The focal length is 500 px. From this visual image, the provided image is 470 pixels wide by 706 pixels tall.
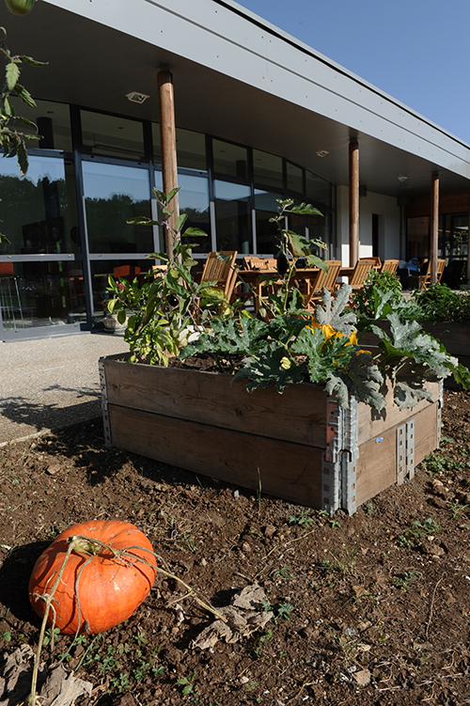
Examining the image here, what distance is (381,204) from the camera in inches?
661

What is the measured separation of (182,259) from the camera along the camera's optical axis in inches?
98.4

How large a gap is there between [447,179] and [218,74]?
10.3m

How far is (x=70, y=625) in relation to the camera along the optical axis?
1416 mm

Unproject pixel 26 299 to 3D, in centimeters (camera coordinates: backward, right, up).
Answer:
(-684, -286, 74)

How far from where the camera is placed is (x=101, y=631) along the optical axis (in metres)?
1.45

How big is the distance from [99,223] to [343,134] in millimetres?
4916

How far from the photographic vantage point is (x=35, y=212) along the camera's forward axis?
22.8ft

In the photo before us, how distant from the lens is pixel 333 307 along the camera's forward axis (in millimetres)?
2111

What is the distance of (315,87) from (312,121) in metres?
0.74

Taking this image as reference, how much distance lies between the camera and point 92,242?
739 cm

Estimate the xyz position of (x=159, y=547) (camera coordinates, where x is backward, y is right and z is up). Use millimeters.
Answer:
(-1801, -273, -703)

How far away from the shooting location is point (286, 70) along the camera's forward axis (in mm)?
7113

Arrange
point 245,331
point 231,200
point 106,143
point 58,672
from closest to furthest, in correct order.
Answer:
point 58,672 < point 245,331 < point 106,143 < point 231,200

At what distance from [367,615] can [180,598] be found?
55cm

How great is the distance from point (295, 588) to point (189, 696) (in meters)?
0.48

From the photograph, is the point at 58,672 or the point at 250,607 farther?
the point at 250,607

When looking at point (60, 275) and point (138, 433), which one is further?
point (60, 275)

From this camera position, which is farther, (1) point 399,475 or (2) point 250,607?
(1) point 399,475

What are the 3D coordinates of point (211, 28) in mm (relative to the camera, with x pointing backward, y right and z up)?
(-5938, -274, 3861)

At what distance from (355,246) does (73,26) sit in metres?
6.37

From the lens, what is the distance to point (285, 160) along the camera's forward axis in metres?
11.4

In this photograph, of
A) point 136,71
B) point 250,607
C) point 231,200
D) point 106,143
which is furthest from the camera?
point 231,200
